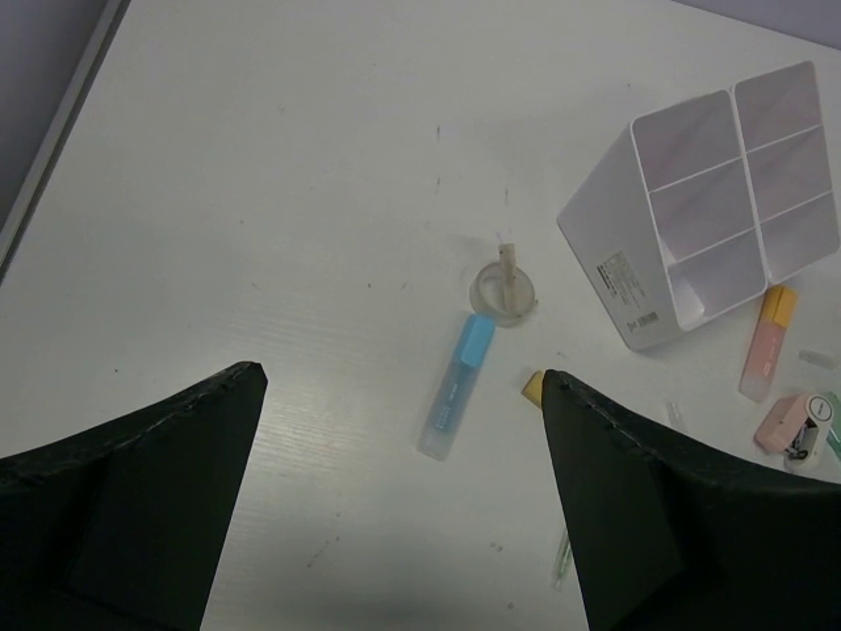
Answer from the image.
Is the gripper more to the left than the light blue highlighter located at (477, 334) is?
Yes
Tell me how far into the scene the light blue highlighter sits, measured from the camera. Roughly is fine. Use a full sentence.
The camera sees the light blue highlighter at a depth of 41 cm.
